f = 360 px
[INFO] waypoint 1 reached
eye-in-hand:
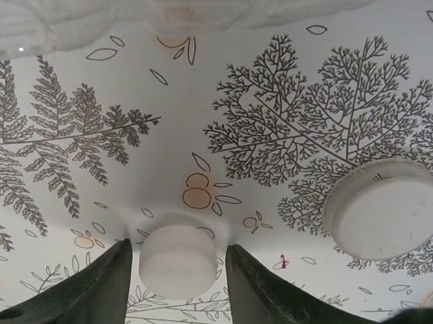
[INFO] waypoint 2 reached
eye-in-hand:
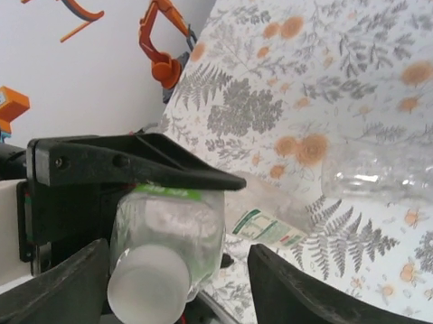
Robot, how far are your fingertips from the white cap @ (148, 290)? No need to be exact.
27 mm.
